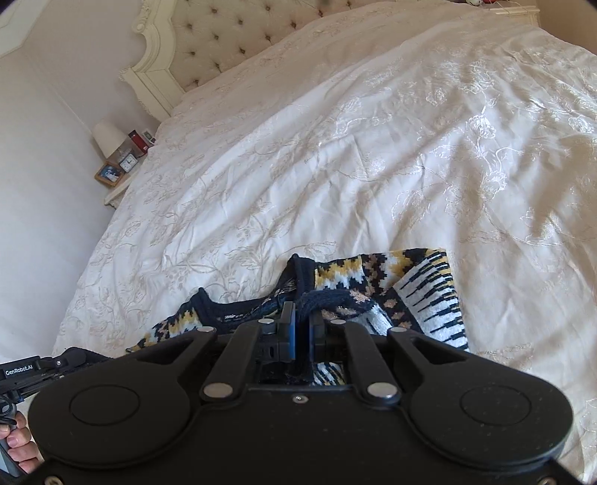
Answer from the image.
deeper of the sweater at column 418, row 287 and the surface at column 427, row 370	the sweater at column 418, row 287
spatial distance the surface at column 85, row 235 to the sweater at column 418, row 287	1806 mm
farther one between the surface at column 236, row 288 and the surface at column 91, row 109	the surface at column 91, row 109
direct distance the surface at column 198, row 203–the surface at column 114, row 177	1444 mm
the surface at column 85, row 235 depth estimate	1329 mm
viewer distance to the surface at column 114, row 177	1516 mm
